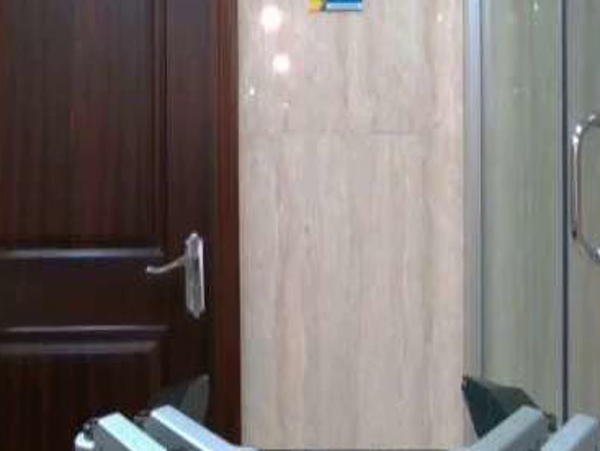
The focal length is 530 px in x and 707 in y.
Find the depth of the spot at pixel <486, 244>. ~1147 millimetres
Find the depth of the spot at pixel <347, 196>. ~1181 millimetres
Find the depth of the spot at pixel <463, 232>. ~1189 millimetres
Find the depth of the spot at pixel <383, 205>. ~1184 millimetres
